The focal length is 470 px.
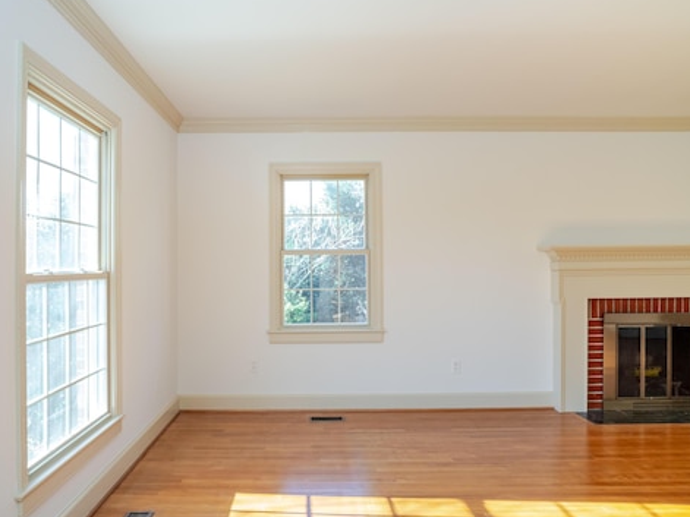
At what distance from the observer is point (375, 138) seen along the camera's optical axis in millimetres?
4478

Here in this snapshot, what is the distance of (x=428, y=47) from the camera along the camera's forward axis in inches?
117

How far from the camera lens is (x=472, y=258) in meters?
4.56

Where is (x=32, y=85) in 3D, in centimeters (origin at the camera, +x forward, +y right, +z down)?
(203, -140, -78)

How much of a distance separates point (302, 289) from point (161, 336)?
4.44 ft

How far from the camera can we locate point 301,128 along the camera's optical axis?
4.39 meters

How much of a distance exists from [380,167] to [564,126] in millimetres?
1749

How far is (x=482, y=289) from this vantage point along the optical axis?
15.0 ft

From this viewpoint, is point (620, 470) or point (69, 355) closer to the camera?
point (69, 355)

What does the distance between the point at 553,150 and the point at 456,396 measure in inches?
97.7

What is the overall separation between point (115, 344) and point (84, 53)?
1682 millimetres

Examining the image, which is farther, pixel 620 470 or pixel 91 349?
pixel 620 470

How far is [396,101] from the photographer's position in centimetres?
396

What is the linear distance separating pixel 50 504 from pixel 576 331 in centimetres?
426

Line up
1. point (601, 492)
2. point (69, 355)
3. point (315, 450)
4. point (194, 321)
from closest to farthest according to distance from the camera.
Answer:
point (69, 355) → point (601, 492) → point (315, 450) → point (194, 321)

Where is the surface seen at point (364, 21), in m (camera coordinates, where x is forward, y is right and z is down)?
(2.63, 0.10, -1.31)

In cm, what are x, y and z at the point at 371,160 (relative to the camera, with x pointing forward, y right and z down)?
(448, 24, -92)

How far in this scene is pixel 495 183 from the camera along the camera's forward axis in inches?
180

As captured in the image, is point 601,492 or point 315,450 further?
point 315,450

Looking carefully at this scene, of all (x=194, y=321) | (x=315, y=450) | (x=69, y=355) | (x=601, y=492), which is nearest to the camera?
(x=69, y=355)

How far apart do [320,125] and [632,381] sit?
375 centimetres

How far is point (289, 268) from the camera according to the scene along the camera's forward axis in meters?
4.51

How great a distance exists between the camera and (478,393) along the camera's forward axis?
14.9ft
